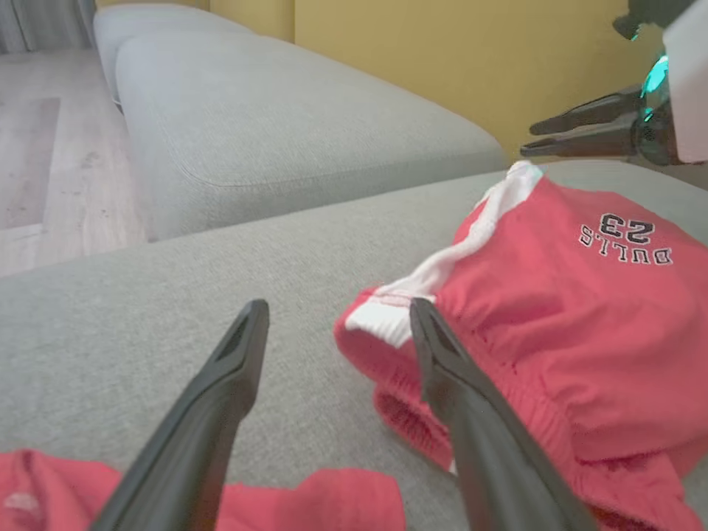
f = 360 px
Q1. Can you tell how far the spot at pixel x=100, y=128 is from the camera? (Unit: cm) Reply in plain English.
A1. The depth is 133.3 centimetres.

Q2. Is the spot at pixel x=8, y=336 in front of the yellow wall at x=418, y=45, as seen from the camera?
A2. yep

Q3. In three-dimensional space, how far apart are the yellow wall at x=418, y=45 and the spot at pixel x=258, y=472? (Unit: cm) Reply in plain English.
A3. Best guess: 92.4 centimetres.

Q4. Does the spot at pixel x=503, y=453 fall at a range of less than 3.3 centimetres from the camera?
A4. nope

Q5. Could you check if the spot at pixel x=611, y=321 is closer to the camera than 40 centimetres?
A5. yep

